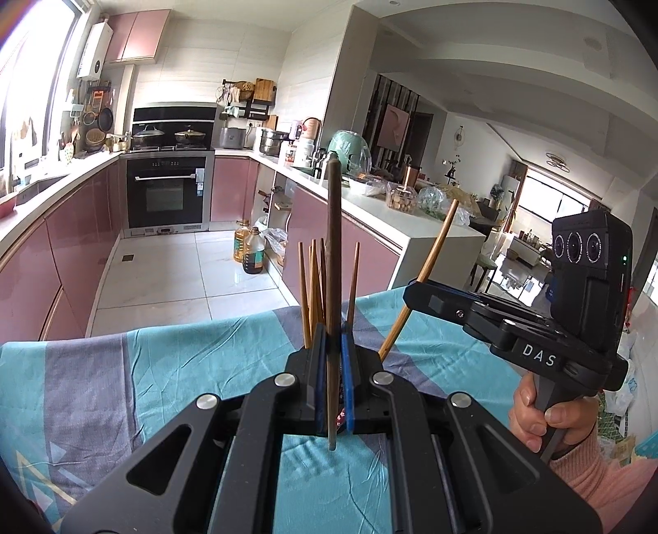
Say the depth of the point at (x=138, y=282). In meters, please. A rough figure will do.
1.4 m

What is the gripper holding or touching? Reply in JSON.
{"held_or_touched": "a dark brown wooden stick, like a chopstick"}

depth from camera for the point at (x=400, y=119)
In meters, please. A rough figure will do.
3.2 m

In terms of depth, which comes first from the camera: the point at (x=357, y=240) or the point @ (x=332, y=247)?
The point @ (x=332, y=247)

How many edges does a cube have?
Twelve edges

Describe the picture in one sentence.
A wide-angle view of a kitchen with pink cabinets, seen past black gripper jaws and several wooden sticks over a teal and purple cloth, with a hand holding another black device on the right.

